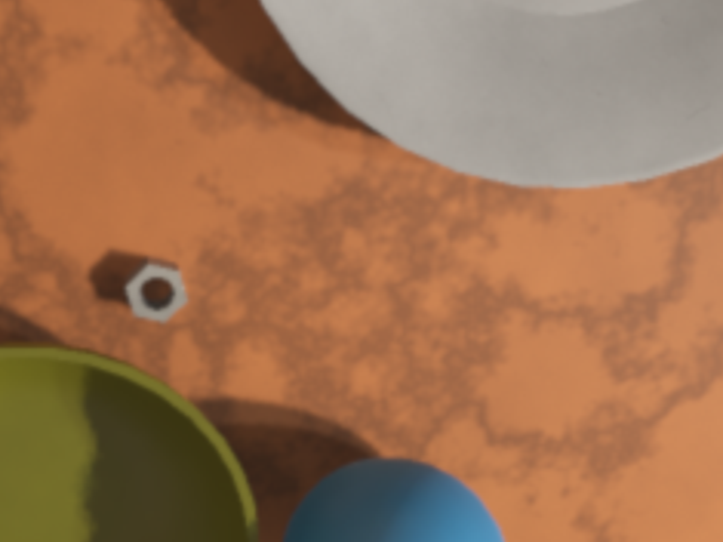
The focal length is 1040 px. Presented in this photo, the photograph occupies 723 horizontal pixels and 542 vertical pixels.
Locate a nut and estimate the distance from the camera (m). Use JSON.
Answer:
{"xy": [158, 306], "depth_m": 0.301}

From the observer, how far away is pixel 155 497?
1.052 ft

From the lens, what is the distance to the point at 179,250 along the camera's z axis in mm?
303

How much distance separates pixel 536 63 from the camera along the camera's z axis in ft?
0.989

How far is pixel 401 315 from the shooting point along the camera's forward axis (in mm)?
326

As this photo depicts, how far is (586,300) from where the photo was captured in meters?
0.339

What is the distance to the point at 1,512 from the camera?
0.311 metres

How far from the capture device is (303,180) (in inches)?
12.01

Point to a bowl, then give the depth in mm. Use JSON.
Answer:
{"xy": [29, 540], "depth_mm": 316}

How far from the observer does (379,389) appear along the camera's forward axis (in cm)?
33.3
